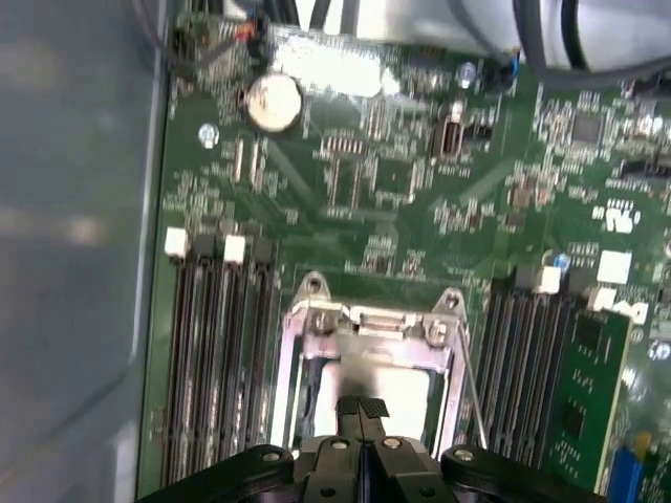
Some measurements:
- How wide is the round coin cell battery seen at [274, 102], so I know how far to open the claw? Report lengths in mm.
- 22 millimeters
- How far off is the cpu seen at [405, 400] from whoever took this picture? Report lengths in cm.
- 16.6 centimeters
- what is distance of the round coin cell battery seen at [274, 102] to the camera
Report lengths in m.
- 0.153 meters
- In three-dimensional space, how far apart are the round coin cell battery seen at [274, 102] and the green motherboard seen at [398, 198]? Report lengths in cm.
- 6.0 centimeters
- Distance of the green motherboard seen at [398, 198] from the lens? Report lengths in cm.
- 16.5 centimeters
